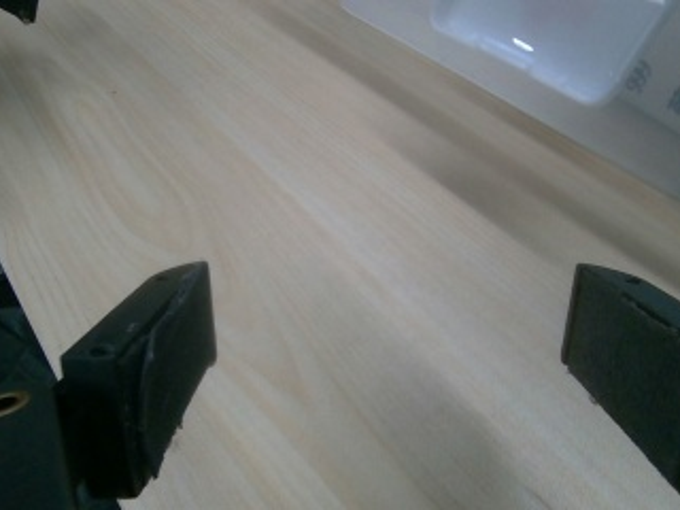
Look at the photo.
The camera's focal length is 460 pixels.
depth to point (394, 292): 16.9cm
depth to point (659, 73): 18.1cm
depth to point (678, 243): 16.7cm
